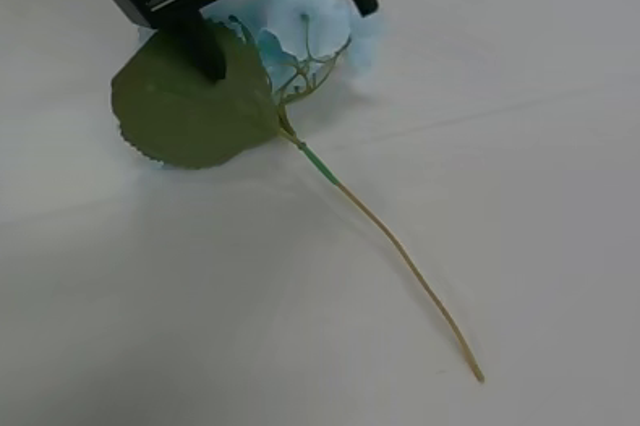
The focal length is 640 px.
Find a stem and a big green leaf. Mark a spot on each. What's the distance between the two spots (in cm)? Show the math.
Stem: pixel (287, 132), depth: about 41.3 cm
Big green leaf: pixel (157, 102), depth: about 36.4 cm
Offset in the image plane: about 7.7 cm
Depth offset = 41.3 - 36.4 = 4.9 cm
Distance = sqrt(offset in the image plane^2 + depth offset^2) = sqrt(7.7^2 + 4.9^2) = 9.1 cm
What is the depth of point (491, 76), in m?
0.424
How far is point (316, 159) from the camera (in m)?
0.409
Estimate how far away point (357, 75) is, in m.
0.432
